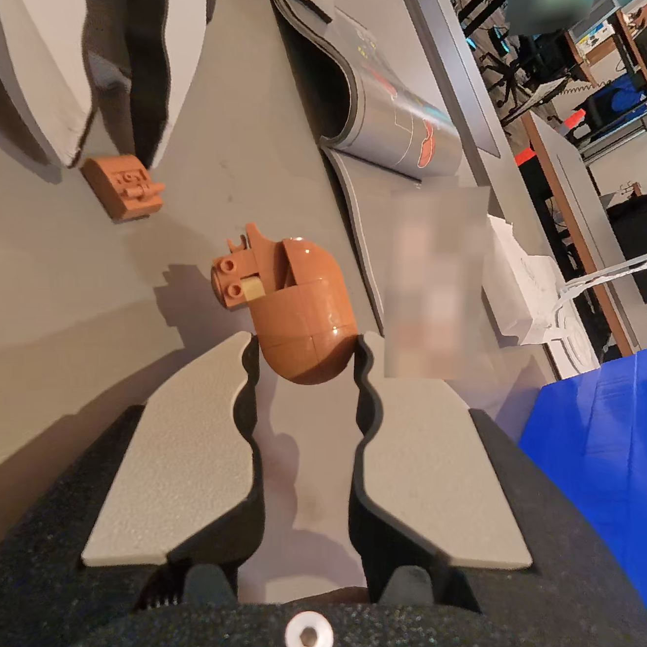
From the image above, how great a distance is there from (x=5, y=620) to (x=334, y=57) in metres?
0.289

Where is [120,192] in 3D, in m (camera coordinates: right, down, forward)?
(-0.072, -0.045, 0.144)

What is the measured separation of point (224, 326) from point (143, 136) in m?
0.077

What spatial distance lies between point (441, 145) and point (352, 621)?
325 millimetres

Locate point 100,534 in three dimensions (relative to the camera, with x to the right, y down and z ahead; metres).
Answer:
(-0.037, 0.035, 0.060)

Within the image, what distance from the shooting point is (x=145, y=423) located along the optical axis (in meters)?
0.084

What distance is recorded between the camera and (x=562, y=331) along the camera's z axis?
41.9 cm

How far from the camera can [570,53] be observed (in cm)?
371.7

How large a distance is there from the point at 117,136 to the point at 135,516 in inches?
6.24

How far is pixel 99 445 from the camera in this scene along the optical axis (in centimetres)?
7.8

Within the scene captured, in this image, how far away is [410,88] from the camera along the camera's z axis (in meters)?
0.416

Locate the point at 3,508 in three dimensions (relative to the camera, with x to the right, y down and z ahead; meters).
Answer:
(-0.085, 0.050, 0.097)

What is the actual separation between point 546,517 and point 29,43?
0.163m

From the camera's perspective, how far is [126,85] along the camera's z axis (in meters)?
0.181

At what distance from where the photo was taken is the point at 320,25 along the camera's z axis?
312 millimetres

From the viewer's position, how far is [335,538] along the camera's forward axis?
16.2cm

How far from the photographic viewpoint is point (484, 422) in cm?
9.0
